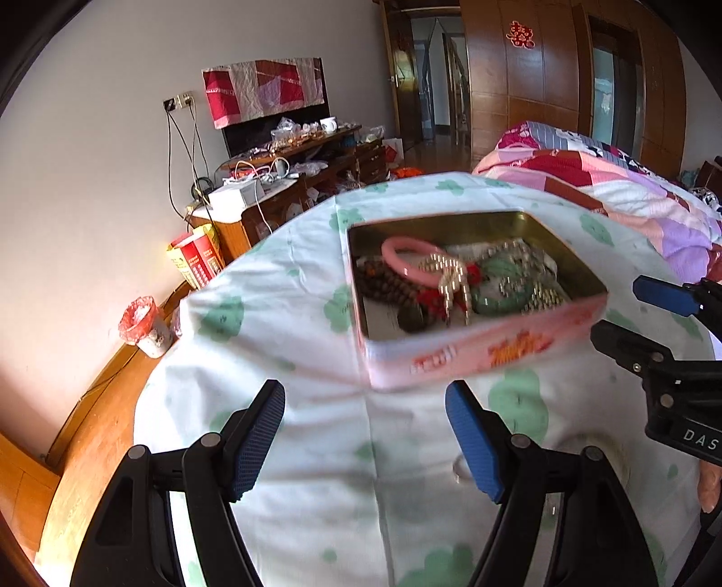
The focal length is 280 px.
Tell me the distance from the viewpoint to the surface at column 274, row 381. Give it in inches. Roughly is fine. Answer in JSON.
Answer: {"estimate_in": 4}
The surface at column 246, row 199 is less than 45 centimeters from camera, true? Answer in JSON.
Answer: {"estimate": false}
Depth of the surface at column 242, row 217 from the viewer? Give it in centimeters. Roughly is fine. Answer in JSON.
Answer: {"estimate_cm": 101}
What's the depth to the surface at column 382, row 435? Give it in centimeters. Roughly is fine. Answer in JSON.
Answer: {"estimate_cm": 15}
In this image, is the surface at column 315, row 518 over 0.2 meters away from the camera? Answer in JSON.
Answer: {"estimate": false}
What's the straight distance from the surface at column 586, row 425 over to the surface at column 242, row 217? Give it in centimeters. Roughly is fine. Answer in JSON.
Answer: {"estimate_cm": 118}
